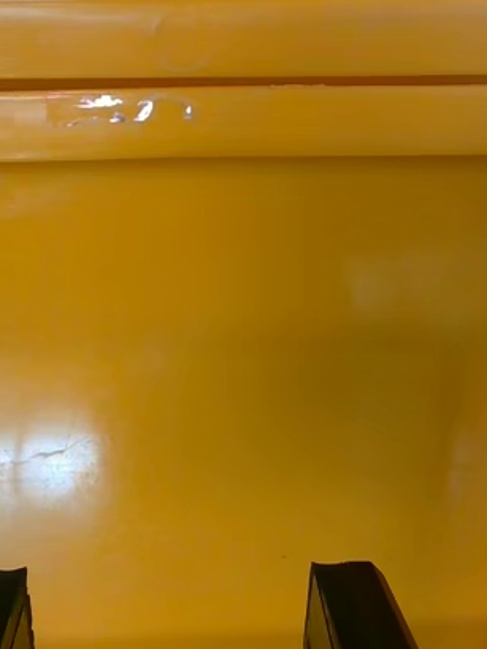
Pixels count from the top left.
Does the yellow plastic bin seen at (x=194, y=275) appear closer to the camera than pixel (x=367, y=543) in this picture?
Yep
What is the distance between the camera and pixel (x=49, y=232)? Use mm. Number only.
203
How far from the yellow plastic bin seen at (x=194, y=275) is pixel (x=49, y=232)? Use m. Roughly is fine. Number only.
0.05
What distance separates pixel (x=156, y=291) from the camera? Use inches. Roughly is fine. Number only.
9
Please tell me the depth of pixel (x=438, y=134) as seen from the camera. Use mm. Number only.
141
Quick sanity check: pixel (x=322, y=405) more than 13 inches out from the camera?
Nope
